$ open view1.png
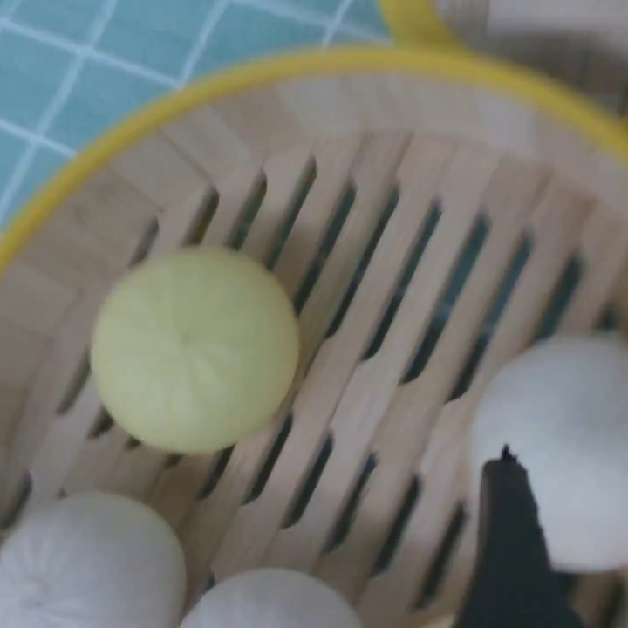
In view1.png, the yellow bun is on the left.
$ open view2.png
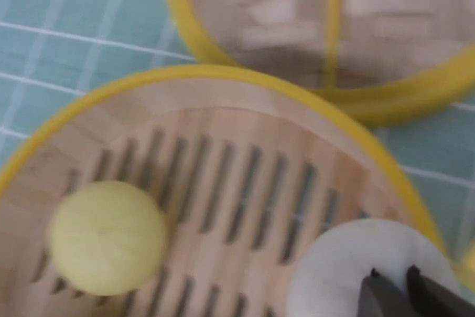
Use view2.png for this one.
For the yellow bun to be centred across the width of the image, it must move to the right.
